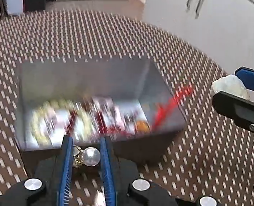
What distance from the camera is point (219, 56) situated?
3.303 ft

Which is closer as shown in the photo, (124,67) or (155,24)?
(124,67)

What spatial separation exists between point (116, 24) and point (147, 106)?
225 millimetres

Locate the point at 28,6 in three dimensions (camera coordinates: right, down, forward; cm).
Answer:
(-76.5, -77.4, 152.8)

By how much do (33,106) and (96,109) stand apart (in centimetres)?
7.4

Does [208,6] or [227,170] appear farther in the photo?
[208,6]

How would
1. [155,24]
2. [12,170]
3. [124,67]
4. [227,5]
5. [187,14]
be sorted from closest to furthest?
[12,170], [124,67], [227,5], [187,14], [155,24]

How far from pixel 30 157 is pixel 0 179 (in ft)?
0.207

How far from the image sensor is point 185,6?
3.562ft

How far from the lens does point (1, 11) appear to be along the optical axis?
135.2cm

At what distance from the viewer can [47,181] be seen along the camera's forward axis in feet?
0.255

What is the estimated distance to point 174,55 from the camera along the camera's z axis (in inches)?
15.38

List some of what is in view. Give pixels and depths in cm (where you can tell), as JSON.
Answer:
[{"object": "bead bracelet", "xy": [46, 117]}, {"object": "grey metal box", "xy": [82, 74], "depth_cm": 23.3}, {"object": "pendant", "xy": [232, 85], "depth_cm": 16.7}, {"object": "pearl earring", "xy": [90, 156], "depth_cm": 12.2}]

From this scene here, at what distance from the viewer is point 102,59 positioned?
0.228 m

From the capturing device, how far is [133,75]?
0.258m

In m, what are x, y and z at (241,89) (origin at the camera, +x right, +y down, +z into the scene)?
(0.098, -0.010, 0.169)

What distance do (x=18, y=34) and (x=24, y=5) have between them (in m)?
1.471

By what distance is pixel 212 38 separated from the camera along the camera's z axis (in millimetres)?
1008
